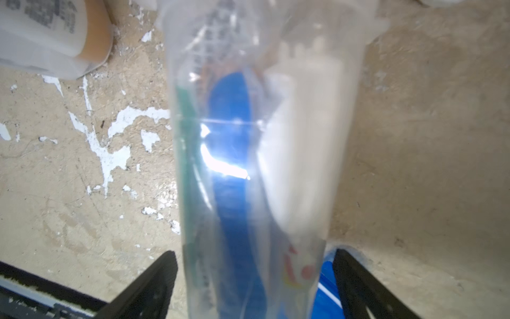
Looking at the spot at pixel (140, 114) and the spot at pixel (370, 306), what sits nearer the lens is the spot at pixel (370, 306).
From where the picture was taken, the spot at pixel (94, 301) is about 17.3 cm away.
The camera sees the spot at pixel (67, 43) at a depth of 11.0 cm.
The spot at pixel (103, 225) is at a depth of 15.8 cm.
In this image, the depth of the spot at pixel (409, 270) is roughly 12.8 cm.
